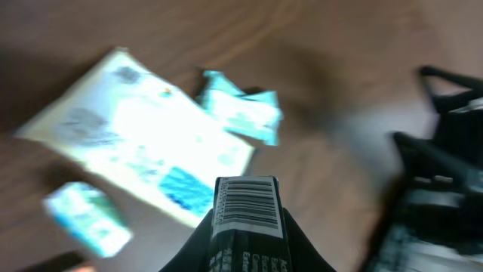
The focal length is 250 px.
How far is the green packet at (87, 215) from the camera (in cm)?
21.8
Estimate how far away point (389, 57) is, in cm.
54.9
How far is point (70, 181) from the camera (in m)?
0.254
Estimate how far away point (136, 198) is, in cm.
27.8
